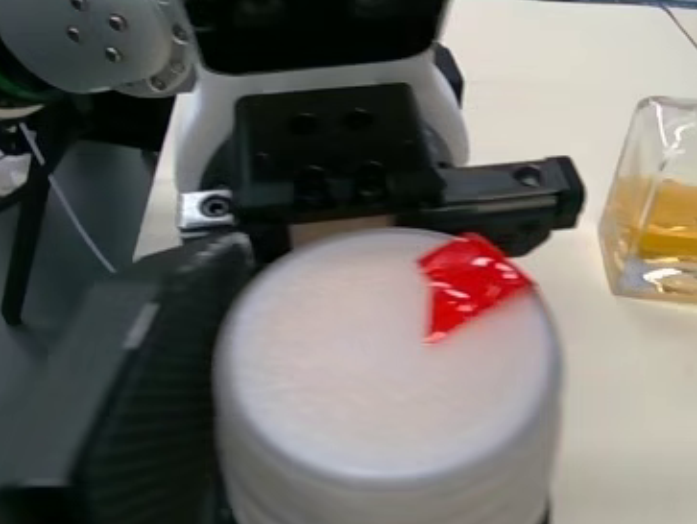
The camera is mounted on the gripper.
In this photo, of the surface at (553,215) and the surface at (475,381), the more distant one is the surface at (553,215).
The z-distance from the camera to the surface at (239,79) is 13.1 cm.
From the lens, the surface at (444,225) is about 13.2 cm away.
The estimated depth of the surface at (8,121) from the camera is 28.6 cm.
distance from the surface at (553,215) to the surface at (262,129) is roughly 5.5 cm
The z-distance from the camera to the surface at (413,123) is 13.5 cm.
